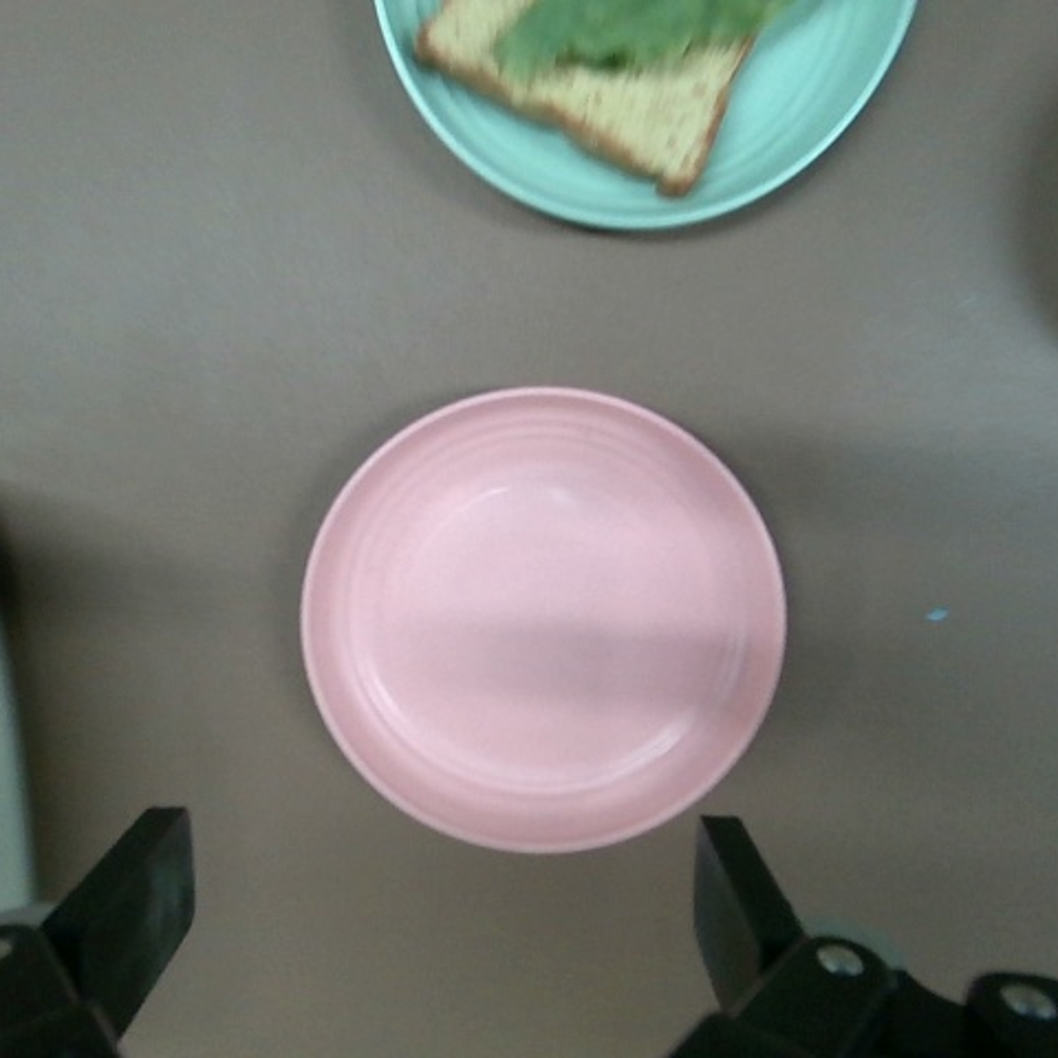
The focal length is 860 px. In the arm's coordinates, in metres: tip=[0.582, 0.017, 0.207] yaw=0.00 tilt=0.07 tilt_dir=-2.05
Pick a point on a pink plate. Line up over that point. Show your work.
Pink plate: at (543, 607)
Spot straight below the gripper: (491, 605)
Offset right in the image ≈ 0.023 m
Offset up in the image ≈ -0.001 m
Image right, in the arm's axes = (cos(yaw), sin(yaw)) = (cos(0.00), sin(0.00)) = (1.000, 0.000)
Image up, in the arm's axes = (-sin(yaw), cos(yaw)) = (0.000, 1.000)
Move = offset right × image right + offset up × image up = 0.023 × (1.000, 0.000) + (-0.001) × (0.000, 1.000) = (0.023, -0.001) m
Goal = tip + move = (0.582, 0.017) + (0.023, -0.001) = (0.605, 0.016) m
Length of the move = √(0.023² + (-0.001)²) = 0.023 m
Lined up before moving (within 0.02 m)? 0.023 ≥ 0.02, so no
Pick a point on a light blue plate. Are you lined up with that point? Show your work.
Light blue plate: at (812, 71)
Spot straight below the gripper: (491, 605)
Offset right in the image ≈ 0.129 m
Offset up in the image ≈ 0.211 m
Image right, in the arm's axes = (cos(yaw), sin(yaw)) = (cos(0.00), sin(0.00)) = (1.000, 0.000)
Image up, in the arm's axes = (-sin(yaw), cos(yaw)) = (0.000, 1.000)
Move = offset right × image right + offset up × image up = 0.129 × (1.000, 0.000) + 0.211 × (0.000, 1.000) = (0.129, 0.211) m
Goal = tip + move = (0.582, 0.017) + (0.129, 0.211) = (0.711, 0.228) m
Length of the move = √(0.129² + 0.211²) = 0.247 m
Lined up (within 0.02 m)? 0.247 ≥ 0.02, so no
